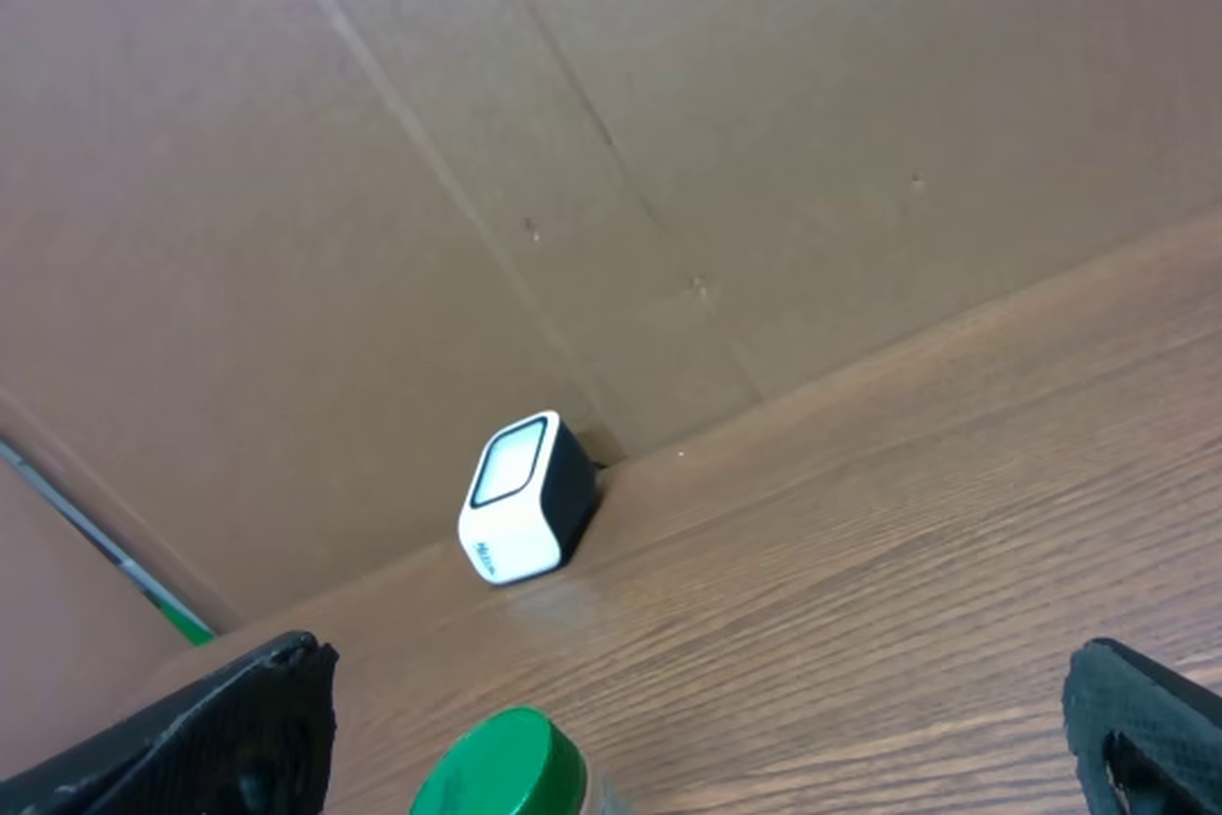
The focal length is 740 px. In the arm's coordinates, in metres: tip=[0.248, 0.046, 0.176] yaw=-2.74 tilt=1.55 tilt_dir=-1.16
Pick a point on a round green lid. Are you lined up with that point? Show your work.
Round green lid: pixel (510, 770)
Where the gripper would land if it went straight down: below the picture
Error right in the picture ≈ -0.151 m
Error up in the picture ≈ 0.115 m
Picture right, in the arm's axes = (cos(yaw), sin(yaw)) = (cos(-2.74), sin(-2.74)) = (-0.920, -0.391)
Picture up, in the arm's axes = (-sin(yaw), cos(yaw)) = (0.391, -0.920)
Move = error right * picture right + error up * picture up = -0.151 * (-0.920, -0.391) + 0.115 * (0.391, -0.920) = (0.184, -0.047) m
New position = tip + move = (0.248, 0.046) + (0.184, -0.047) = (0.432, -0.001) m
Length of the move = sqrt(0.184^2 + (-0.047)^2) = 0.190 m
Lined up (within 0.02 m)? 0.190 >= 0.02, so no
